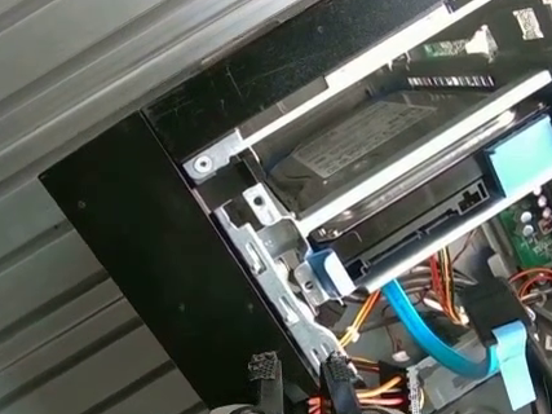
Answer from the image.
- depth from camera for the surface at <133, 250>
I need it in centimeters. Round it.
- 16 centimeters
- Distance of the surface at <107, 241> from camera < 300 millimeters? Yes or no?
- yes
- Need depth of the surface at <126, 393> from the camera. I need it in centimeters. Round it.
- 36 centimeters
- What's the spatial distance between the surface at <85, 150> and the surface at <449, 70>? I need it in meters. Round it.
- 0.20 meters
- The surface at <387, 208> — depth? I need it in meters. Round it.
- 0.19 meters
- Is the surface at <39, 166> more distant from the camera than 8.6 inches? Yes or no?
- yes
